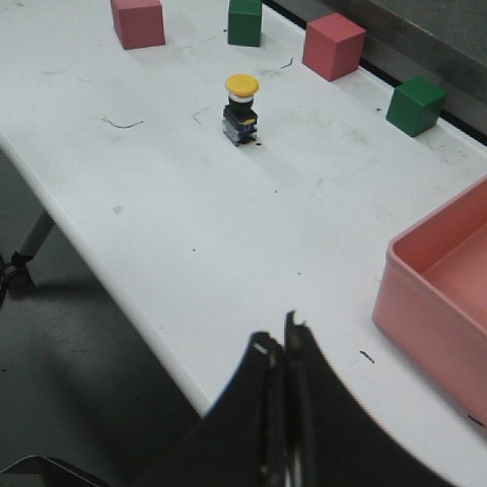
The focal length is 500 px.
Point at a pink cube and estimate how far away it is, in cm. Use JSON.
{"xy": [333, 48], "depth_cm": 67.8}
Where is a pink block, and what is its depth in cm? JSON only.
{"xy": [137, 17], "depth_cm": 68.7}
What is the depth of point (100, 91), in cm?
64.8
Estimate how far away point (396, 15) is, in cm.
65.9
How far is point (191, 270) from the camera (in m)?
0.48
